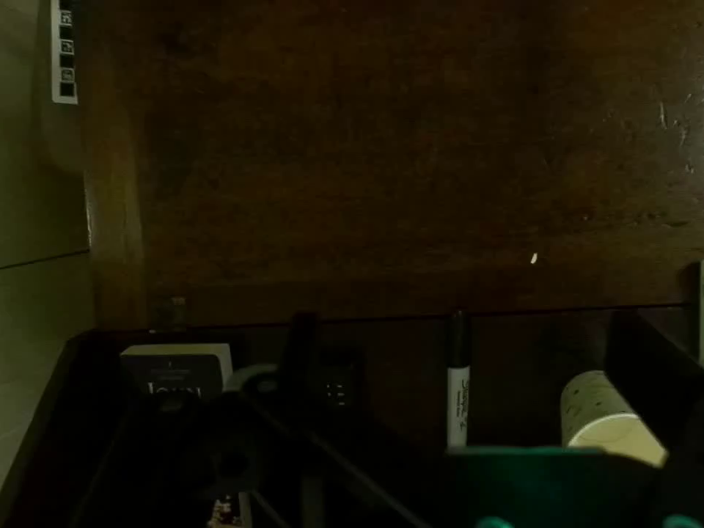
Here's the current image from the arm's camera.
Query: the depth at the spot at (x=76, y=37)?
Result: It's roughly 54.3 cm from the lens.
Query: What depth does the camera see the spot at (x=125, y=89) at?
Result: 53.1 cm, roughly.
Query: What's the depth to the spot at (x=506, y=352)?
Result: Around 45.8 cm.
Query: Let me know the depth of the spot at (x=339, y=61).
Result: It's about 47.0 cm away.
